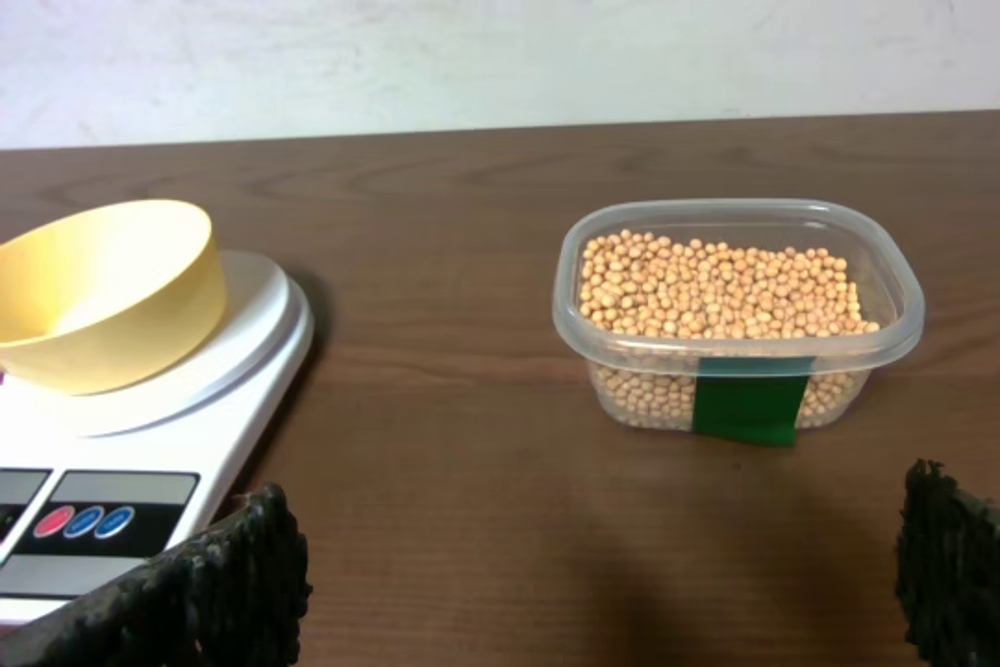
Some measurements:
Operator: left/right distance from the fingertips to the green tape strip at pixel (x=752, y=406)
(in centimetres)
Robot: Right 7.3 cm
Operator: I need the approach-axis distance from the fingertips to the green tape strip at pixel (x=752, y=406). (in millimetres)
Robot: 158 mm
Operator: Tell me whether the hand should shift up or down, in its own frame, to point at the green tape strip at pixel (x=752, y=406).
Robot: Down
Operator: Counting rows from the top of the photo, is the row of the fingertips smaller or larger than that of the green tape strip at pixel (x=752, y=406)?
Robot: Larger
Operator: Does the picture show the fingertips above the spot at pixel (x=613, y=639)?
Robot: Yes
